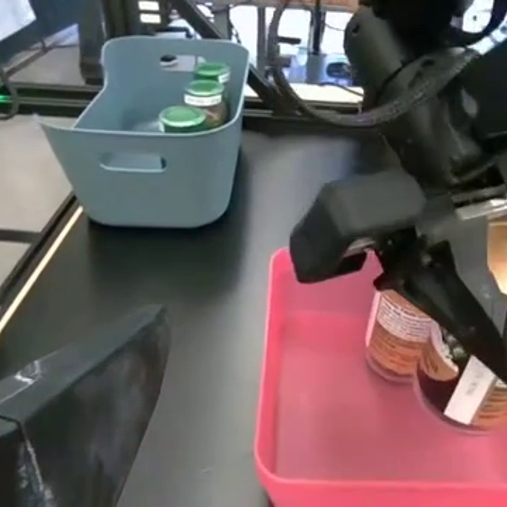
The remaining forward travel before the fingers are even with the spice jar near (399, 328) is 18.0 cm.
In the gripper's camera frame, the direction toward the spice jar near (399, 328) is down.
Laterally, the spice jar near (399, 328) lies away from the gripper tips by 5.3 cm right.
